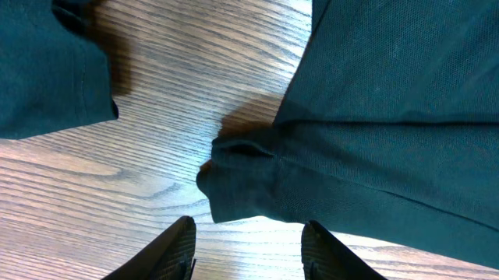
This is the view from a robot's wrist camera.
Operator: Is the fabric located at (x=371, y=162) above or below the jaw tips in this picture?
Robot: above
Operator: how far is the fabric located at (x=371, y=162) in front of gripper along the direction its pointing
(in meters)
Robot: 0.06
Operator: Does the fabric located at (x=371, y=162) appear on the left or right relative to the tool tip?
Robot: right
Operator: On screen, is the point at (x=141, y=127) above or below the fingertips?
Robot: above
